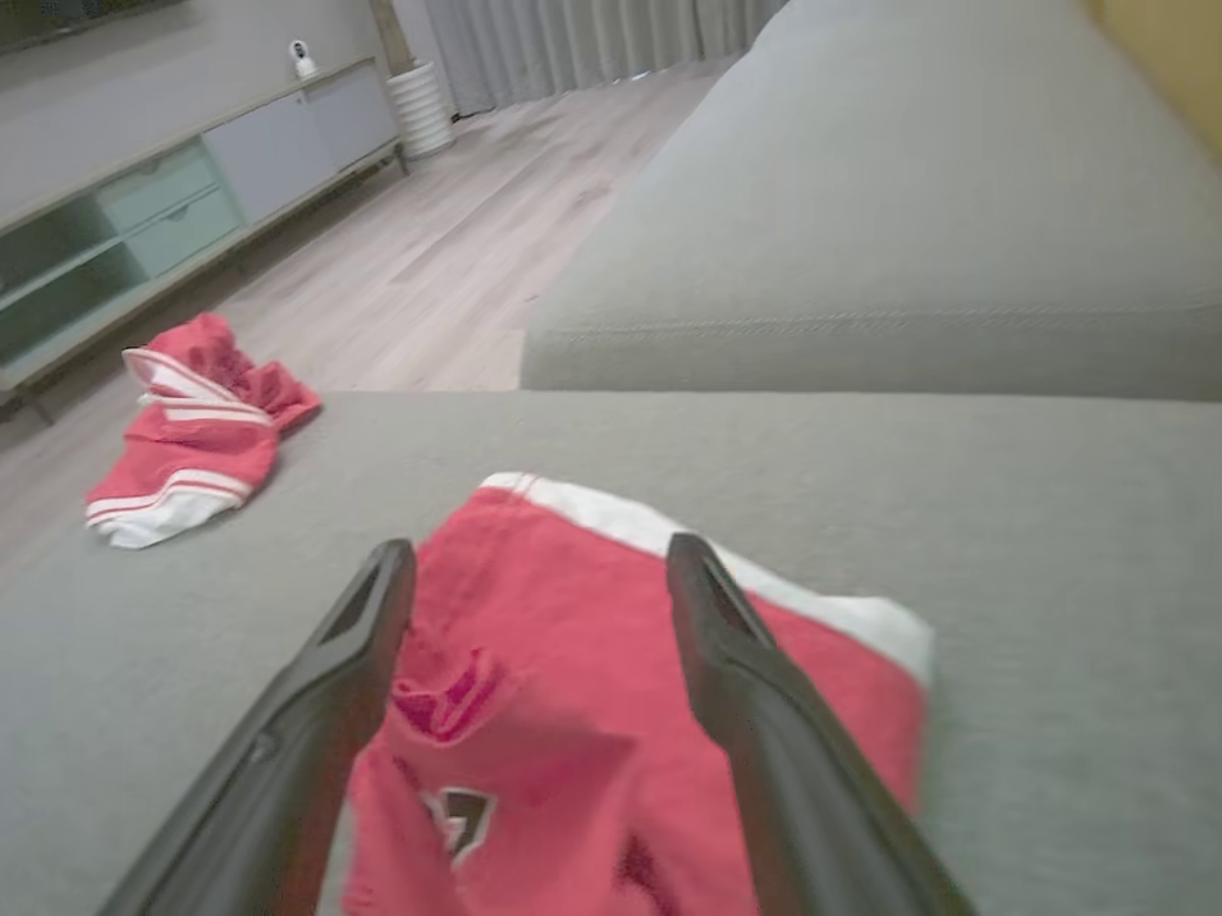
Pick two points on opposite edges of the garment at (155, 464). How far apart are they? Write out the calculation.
True size: about 16.8 cm
Edge pixels: (101, 534), (242, 354)
Size in the image = sqrt((242 - 101)^2 + (534 - 354)^2) = 229 px
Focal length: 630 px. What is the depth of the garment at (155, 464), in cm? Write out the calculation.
Depth = focal length * true size / size in the image = 630 * 16.8 / 229 = 46.2 cm
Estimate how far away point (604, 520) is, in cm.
21.2
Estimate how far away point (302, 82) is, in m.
2.419
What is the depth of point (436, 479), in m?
0.365
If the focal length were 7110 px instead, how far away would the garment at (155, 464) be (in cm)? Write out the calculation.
Depth = focal length * true size / size in the image = 7110 * 16.8 / 229 = 521.6 cm
